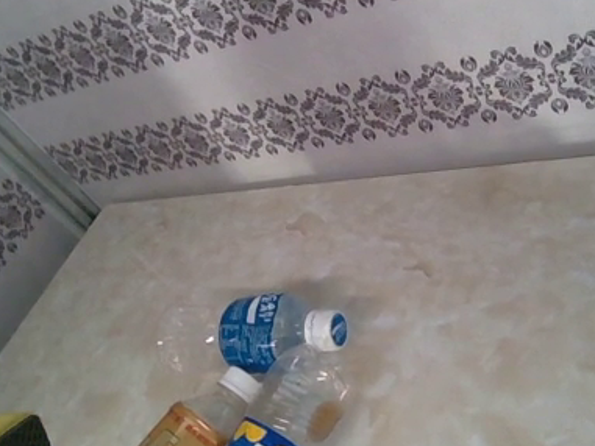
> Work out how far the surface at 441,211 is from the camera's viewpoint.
53.0 cm
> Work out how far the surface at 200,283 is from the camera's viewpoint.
63.6 cm
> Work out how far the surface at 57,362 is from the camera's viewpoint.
67.2 cm
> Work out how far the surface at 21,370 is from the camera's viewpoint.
69.7 cm
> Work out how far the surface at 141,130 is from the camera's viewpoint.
71.9 cm
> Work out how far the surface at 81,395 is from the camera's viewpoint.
61.2 cm
